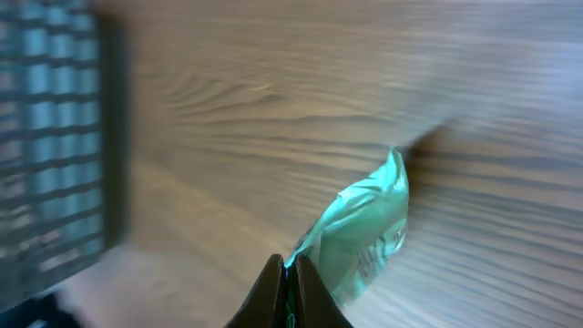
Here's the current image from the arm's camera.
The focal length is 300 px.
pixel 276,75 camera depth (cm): 24.4
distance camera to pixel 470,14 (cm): 16.2
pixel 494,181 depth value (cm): 16.7
